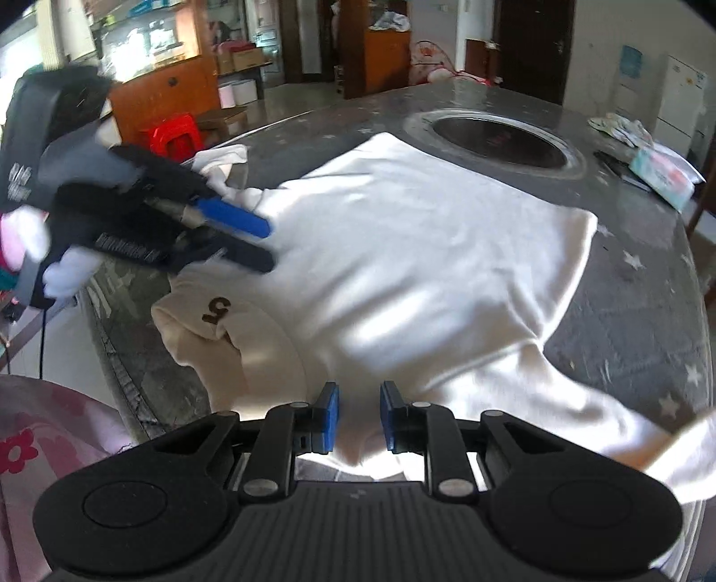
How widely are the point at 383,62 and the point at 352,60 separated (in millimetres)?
350

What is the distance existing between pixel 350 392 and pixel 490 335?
0.298ft

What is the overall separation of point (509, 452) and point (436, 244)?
0.208m

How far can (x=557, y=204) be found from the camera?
31.4cm

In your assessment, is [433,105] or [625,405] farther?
[433,105]

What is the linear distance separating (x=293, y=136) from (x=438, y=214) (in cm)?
30.5

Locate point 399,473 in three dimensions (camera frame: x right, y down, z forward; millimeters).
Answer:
(18, 71, 132)

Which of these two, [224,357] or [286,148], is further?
[286,148]

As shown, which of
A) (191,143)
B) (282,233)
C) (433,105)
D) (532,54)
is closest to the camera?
(282,233)

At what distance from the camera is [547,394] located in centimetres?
15.5

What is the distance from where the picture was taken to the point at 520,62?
2.946m

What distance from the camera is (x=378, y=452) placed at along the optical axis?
130mm

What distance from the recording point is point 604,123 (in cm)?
60.0

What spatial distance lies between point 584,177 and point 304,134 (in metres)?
0.430

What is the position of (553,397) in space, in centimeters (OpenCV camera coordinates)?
(10.7, 4.7, 15.3)

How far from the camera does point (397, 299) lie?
0.710 ft

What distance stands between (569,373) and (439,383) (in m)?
0.092

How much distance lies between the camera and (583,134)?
0.545 meters

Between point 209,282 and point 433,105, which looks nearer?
point 209,282

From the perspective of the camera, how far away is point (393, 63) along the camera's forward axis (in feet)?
9.539

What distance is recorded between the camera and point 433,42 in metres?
2.734

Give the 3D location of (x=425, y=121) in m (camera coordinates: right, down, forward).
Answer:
(0.119, -0.326, 0.501)

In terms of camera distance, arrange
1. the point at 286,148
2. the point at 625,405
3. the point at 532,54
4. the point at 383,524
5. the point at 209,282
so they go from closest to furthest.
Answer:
the point at 383,524 < the point at 625,405 < the point at 209,282 < the point at 286,148 < the point at 532,54
